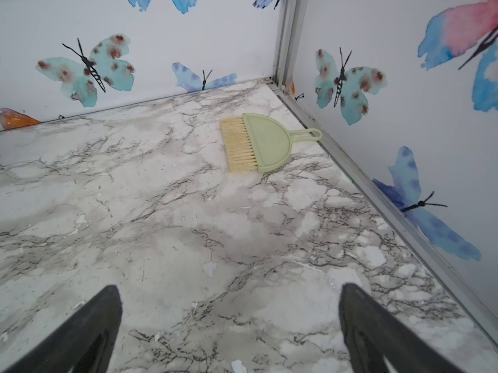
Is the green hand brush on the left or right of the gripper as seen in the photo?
right
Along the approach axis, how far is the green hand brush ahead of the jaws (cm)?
26.7
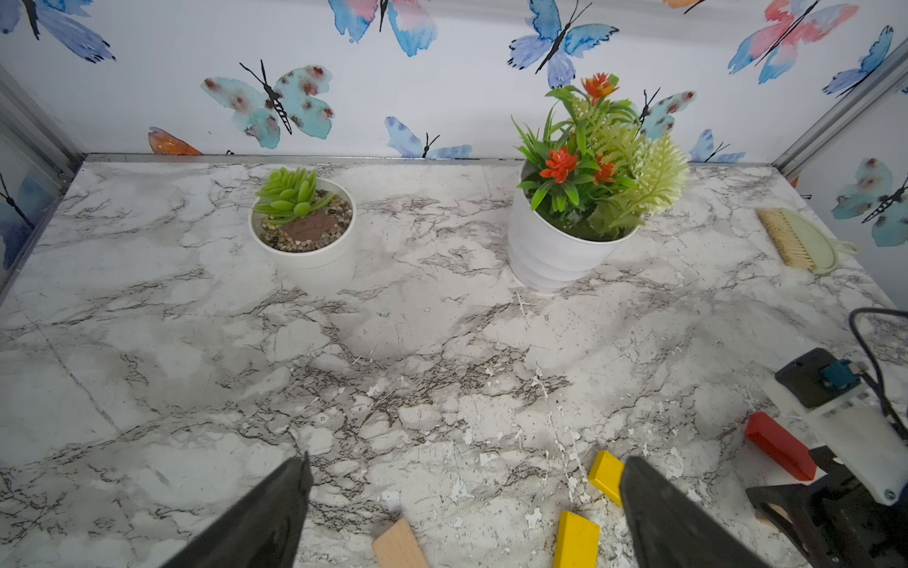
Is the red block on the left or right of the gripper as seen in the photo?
right
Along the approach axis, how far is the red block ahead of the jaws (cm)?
16.7
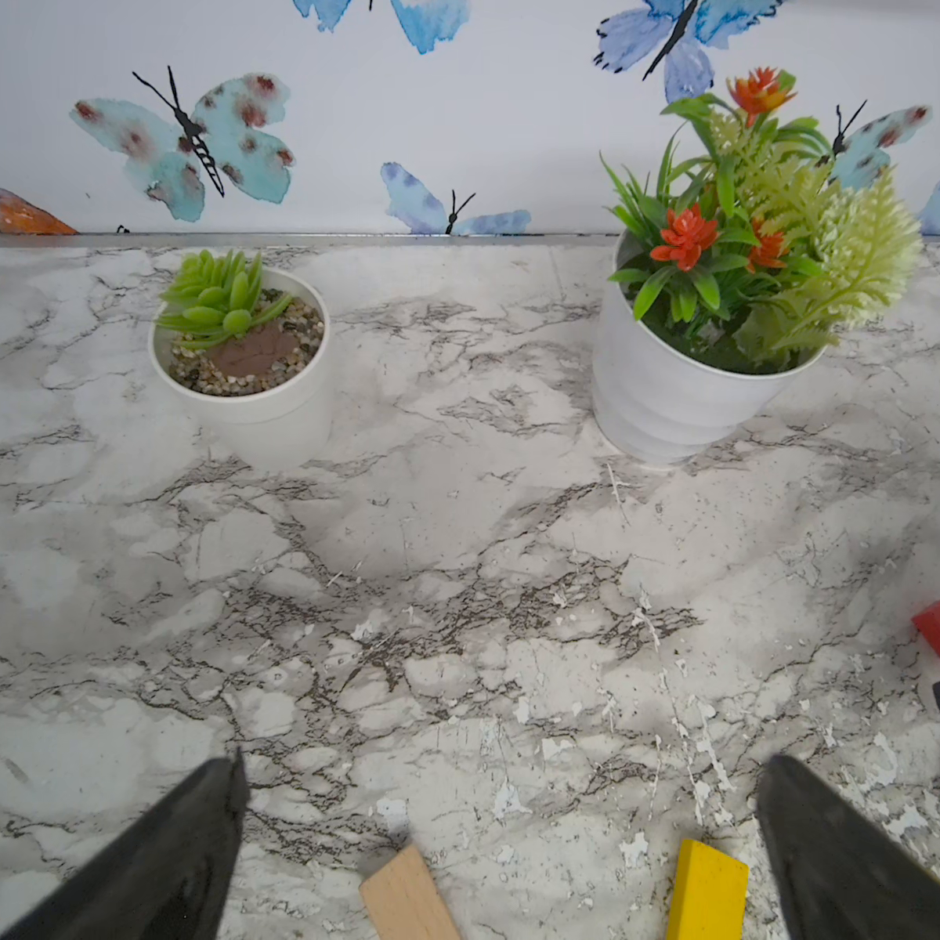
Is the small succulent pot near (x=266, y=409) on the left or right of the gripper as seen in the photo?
left
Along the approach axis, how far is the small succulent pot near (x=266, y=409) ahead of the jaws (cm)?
20.6
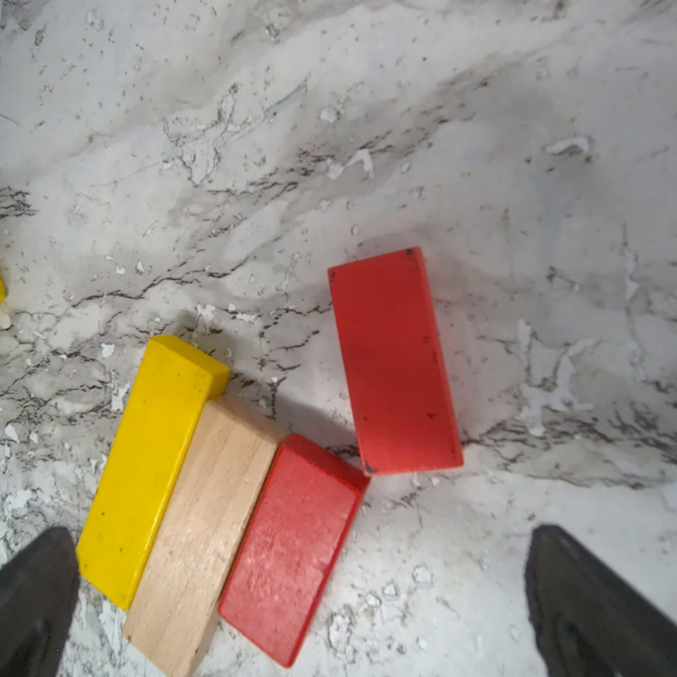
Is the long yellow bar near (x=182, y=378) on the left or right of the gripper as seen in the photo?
left
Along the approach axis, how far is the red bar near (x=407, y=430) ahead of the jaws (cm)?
4.3
